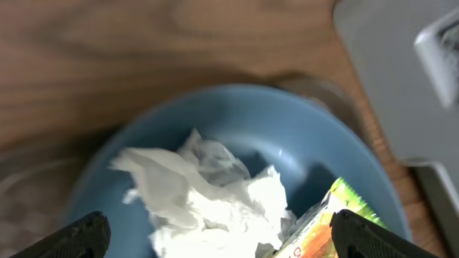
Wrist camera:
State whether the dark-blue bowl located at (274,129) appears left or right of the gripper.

right

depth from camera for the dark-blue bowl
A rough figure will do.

7 inches

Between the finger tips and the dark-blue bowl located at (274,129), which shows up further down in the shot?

the finger tips

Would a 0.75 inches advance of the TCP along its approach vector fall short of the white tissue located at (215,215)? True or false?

true

